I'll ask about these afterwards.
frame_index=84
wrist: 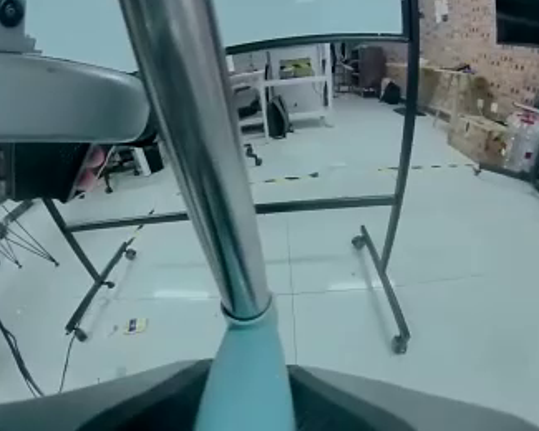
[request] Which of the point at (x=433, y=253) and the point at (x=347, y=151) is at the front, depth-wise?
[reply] point at (x=433, y=253)
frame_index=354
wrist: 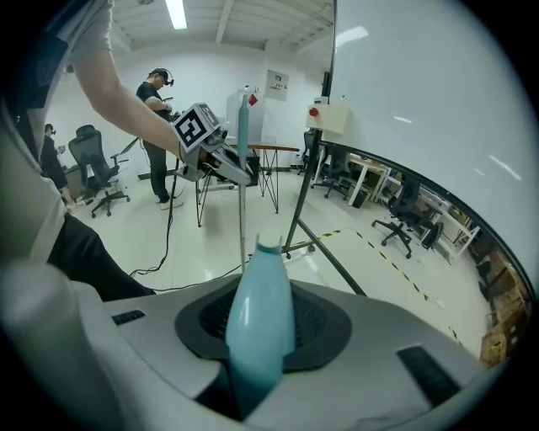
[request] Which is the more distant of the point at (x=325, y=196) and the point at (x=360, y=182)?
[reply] point at (x=325, y=196)
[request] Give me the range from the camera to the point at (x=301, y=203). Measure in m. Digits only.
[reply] 0.69
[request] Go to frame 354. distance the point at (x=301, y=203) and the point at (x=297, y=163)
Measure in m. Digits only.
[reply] 2.92
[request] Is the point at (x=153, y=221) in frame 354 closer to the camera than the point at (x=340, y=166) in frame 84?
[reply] yes
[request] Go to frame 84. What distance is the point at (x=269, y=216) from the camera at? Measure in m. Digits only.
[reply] 1.42
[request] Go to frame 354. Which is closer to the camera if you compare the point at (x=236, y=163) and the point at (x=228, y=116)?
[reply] point at (x=236, y=163)
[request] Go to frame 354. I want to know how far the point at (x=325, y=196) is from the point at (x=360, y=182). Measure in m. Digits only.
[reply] 0.60
